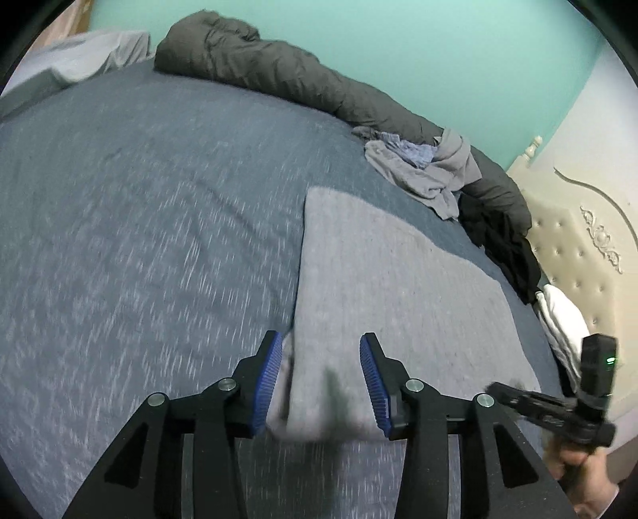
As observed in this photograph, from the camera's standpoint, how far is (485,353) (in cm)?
28.4

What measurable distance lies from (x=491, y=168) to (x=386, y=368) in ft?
3.864

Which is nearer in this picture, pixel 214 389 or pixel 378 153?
pixel 214 389

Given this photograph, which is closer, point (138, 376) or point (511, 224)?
point (138, 376)

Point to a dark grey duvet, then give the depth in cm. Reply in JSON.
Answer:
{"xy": [278, 72], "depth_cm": 54.1}

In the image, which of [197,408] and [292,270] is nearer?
[197,408]

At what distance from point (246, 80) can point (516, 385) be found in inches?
38.63

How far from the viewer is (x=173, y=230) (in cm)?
20.4

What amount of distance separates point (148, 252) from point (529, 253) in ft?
2.828

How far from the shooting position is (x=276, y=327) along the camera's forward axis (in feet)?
0.657

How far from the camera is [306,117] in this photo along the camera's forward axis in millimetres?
587

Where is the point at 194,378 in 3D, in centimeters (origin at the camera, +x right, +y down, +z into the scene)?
(-8.7, 7.4, 14.5)

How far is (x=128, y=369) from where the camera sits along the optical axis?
0.121 m

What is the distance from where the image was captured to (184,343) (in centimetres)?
15.6

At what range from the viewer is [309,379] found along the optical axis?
173 mm

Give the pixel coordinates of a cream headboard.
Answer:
[578,255]

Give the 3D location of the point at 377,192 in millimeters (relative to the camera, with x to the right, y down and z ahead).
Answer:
(116, -159, 463)

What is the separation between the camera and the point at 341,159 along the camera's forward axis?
492mm

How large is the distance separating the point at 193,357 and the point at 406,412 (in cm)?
14.8
